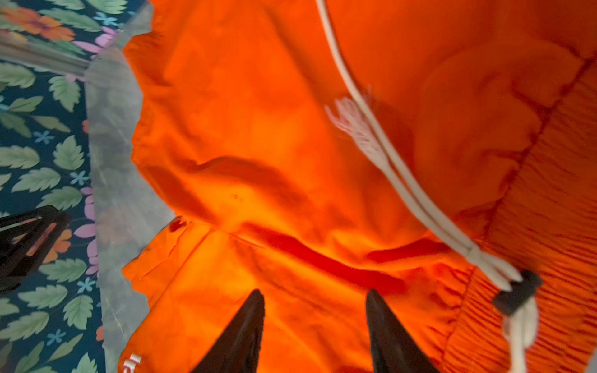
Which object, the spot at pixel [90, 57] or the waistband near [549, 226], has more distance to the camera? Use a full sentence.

Comparing the spot at pixel [90, 57] with the waistband near [549, 226], the object at greater depth is the spot at pixel [90, 57].

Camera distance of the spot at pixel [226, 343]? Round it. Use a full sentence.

From the lens, the spot at pixel [226, 343] is about 0.06 m away.

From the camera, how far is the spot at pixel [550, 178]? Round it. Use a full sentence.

From the viewpoint of this photo, the spot at pixel [550, 178] is 0.10 m away.

